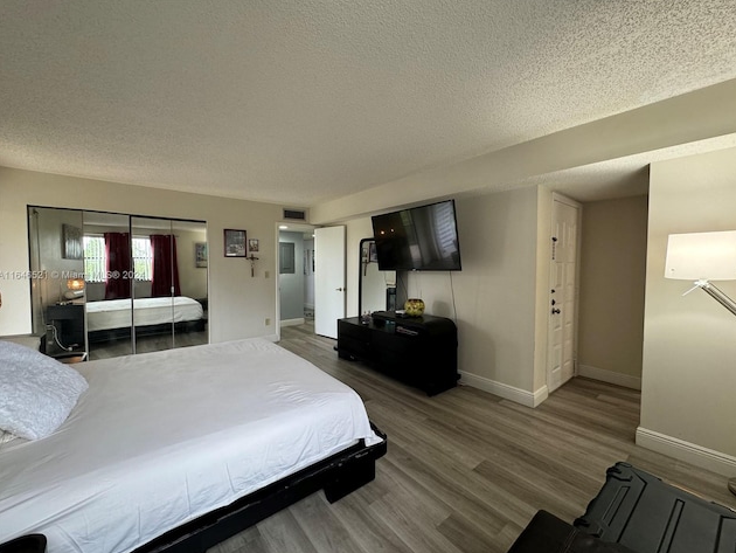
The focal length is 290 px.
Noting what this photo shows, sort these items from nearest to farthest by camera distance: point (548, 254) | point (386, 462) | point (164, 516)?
point (164, 516), point (386, 462), point (548, 254)

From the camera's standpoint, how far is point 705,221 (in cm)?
197

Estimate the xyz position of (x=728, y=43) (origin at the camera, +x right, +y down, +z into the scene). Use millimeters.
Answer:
(1770, -1142, 1420)

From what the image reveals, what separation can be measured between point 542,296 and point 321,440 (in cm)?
255

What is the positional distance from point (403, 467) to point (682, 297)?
7.66 ft

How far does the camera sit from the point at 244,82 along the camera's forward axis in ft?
5.61

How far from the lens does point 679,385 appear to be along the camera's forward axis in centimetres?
211

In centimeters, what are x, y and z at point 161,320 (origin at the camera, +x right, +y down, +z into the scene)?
(-298, 64, 422)

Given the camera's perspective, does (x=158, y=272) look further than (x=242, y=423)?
Yes

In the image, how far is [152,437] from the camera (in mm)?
1330

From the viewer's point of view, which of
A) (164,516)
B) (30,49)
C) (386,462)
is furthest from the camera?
(386,462)

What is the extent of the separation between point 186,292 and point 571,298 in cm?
530

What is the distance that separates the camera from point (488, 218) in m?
3.21

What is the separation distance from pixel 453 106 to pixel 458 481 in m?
2.51

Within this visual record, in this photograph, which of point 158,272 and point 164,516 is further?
point 158,272

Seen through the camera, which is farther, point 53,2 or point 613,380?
point 613,380

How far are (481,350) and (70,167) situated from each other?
503 centimetres

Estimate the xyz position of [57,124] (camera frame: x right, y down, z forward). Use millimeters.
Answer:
(-2357, -1154, 2221)

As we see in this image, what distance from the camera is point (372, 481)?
1922 mm

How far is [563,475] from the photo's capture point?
1.97 m

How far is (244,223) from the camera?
4831 mm

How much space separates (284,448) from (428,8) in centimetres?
214

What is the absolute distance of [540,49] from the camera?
4.80ft
